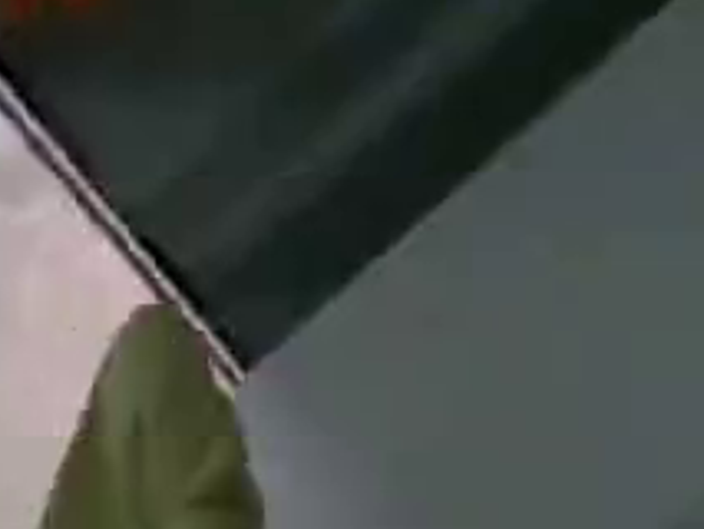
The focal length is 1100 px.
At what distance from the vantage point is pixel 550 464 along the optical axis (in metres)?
0.41

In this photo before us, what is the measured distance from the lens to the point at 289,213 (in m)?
1.19

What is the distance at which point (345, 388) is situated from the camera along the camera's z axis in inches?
21.93

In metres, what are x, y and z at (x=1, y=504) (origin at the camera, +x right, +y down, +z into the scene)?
(-0.586, 0.402, 1.744)

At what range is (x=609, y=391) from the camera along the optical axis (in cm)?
42.3

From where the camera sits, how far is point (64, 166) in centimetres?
106.5

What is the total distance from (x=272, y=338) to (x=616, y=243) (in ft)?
3.56

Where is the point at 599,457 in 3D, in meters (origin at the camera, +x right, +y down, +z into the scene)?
(0.082, 0.067, 0.394)

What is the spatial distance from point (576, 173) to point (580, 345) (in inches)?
6.18

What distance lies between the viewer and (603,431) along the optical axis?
15.95 inches

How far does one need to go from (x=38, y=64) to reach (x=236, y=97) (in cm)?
28.0

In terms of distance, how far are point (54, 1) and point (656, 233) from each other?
2.532ft

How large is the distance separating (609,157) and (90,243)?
4.068 feet

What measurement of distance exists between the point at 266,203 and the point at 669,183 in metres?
0.70

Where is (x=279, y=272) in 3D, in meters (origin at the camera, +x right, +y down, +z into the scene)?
(-0.109, 0.012, 1.568)

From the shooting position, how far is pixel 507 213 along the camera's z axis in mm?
608

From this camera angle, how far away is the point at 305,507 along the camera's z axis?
0.48m

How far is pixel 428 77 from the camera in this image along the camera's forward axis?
1.21 m
